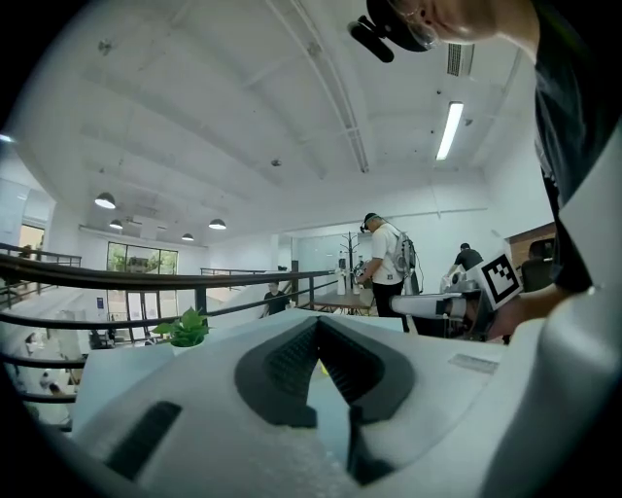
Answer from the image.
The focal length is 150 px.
The camera's distance to point 311,228 comes out to 3.97 meters.
Along the camera's viewing axis, point 351,184 is 3.55 meters out.
Of point 285,254 and point 269,237, the camera is closer to point 269,237.
Along the camera's viewing axis, point 306,297 is 4.72 meters out.
The distance from point 419,248 to point 306,297 is 3.60 meters.
